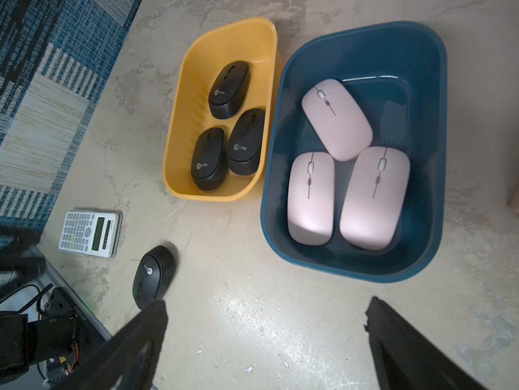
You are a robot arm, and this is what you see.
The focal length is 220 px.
- Which image direction, right or left, takes a centred tool toward the blue bin at (387, 60)?
- Right
- Sliding the blue bin at (387, 60) straight sideways out of the frame, which way is the shorter trip, right or left?
- Right
